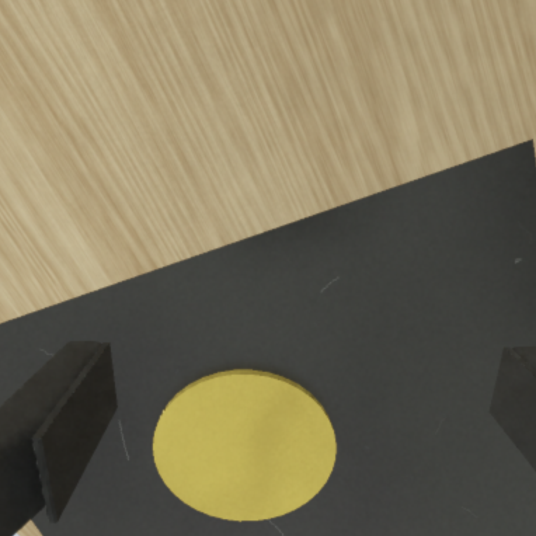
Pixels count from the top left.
The axial distance from the jaws to the coaster at 244,445 is 0.096 metres.
The axial distance from the jaws to the spot at 281,299 is 0.101 metres.
I need to move sideways to line up with the coaster at 244,445, and the move is 0.020 metres to the left.
